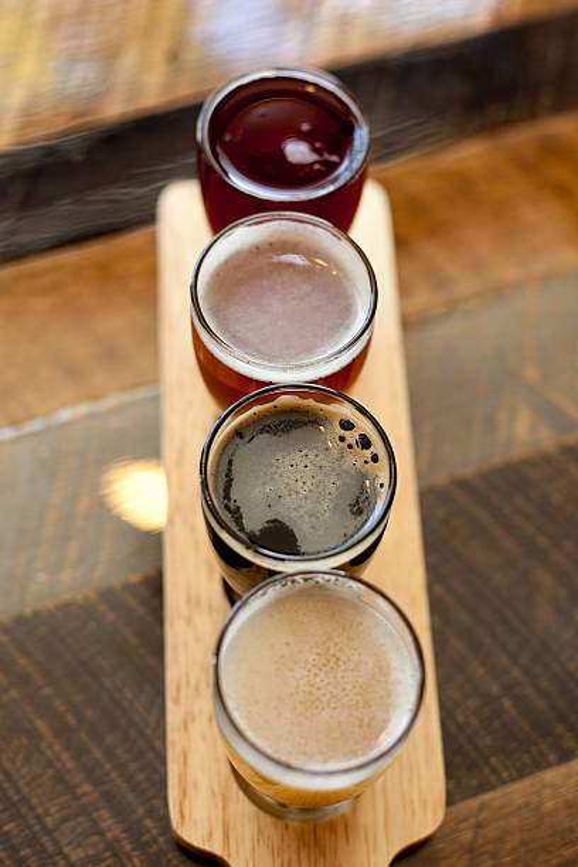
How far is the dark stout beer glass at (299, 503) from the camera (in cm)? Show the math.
Edge pixels: (297, 385), (297, 572)
Physical size ~ 5.8 cm
Apparent size = 572 - 385 = 187 px
Focal length ~ 1920 px
Distance from the camera = focal length * physical size / apparent size = 1920 * 5.8 / 187 = 59.6 cm
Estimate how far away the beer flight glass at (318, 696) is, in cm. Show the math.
Edge pixels: (318, 572), (318, 816)
Physical size ~ 7.3 cm
Apparent size = 816 - 572 = 244 px
Distance from the camera = focal length * physical size / apparent size = 1920 * 7.3 / 244 = 57.4 cm
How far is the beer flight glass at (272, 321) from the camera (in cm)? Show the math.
Edge pixels: (283, 213), (283, 384)
Physical size ~ 5.6 cm
Apparent size = 384 - 213 = 171 px
Distance from the camera = focal length * physical size / apparent size = 1920 * 5.6 / 171 = 62.9 cm
